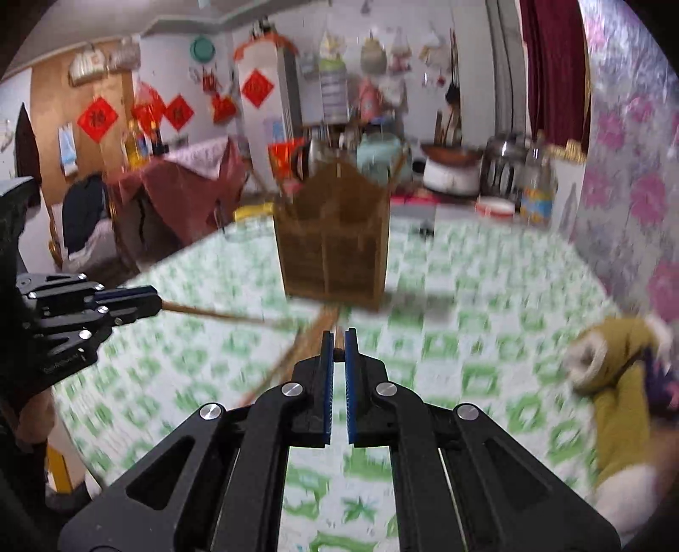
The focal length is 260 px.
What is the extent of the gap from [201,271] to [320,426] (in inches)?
19.66

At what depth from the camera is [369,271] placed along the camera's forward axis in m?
0.328

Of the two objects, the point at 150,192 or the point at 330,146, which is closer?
the point at 150,192

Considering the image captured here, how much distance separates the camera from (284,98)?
82.85 inches

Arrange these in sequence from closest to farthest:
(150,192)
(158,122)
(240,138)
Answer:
(150,192), (158,122), (240,138)

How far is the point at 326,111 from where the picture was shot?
6.511 feet

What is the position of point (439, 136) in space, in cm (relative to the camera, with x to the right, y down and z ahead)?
(92.0, -125.2, 207.2)

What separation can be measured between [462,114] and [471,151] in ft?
4.736

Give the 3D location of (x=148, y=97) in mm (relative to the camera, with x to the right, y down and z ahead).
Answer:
(-1822, -1649, 1539)

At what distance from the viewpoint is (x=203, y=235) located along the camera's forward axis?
1806 millimetres

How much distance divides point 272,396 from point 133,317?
135mm

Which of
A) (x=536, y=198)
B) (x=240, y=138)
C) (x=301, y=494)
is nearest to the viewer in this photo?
(x=301, y=494)

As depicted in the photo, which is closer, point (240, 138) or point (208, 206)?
point (208, 206)

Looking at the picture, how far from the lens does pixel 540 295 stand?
1.097 ft

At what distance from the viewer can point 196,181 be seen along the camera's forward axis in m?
1.541

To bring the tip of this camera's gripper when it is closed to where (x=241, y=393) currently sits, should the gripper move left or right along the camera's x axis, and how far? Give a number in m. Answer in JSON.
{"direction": "left", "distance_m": 0.103}

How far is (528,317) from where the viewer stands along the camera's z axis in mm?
296

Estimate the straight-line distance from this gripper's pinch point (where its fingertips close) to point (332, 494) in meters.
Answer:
0.133

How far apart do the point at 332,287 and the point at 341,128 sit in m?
2.128

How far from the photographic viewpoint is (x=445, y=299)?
0.359 metres

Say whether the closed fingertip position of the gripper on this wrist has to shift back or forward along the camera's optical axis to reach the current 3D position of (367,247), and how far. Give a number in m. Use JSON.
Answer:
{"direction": "forward", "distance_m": 0.184}

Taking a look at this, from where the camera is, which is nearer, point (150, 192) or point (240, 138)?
point (150, 192)

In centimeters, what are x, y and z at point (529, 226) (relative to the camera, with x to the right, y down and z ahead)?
(54.9, -13.0, 60.1)

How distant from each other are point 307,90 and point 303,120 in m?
0.351

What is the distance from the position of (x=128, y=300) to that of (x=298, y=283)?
0.253 metres

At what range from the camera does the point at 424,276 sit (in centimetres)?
41.8

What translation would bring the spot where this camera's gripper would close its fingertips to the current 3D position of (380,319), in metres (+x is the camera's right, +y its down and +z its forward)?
(0.052, 0.027, 0.204)
